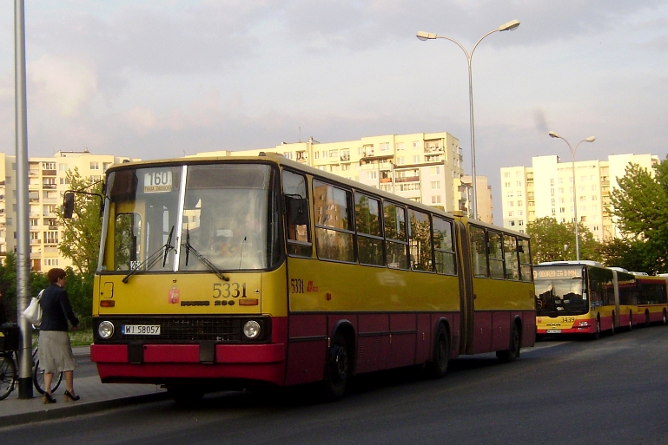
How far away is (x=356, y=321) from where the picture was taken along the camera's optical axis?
13614mm

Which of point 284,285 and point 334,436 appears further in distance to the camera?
point 284,285

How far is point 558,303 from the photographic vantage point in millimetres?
35100

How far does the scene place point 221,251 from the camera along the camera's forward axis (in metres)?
11.3

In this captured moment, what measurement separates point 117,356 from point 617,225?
69686mm

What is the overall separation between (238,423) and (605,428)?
13.0 feet

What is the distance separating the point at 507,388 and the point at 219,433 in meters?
6.09

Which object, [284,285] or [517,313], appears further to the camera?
[517,313]

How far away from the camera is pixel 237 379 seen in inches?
438

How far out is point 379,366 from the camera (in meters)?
14.4

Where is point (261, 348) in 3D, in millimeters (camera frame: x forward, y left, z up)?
(10950, 814, -1422)

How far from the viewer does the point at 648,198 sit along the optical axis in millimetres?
73359

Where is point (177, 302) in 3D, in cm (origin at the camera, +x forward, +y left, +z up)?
(1128, 182, -93)

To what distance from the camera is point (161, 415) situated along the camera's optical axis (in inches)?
467

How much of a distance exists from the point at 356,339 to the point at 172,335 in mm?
3158

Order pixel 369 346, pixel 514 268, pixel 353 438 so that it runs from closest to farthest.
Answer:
pixel 353 438
pixel 369 346
pixel 514 268

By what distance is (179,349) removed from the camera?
11193 mm

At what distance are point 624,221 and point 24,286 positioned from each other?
220 feet

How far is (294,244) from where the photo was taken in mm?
11712

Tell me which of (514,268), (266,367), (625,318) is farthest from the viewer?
(625,318)

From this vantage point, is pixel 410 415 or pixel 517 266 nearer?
pixel 410 415

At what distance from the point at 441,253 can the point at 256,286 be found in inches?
298

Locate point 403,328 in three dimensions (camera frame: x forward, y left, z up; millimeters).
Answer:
(15599, -1117, -1704)
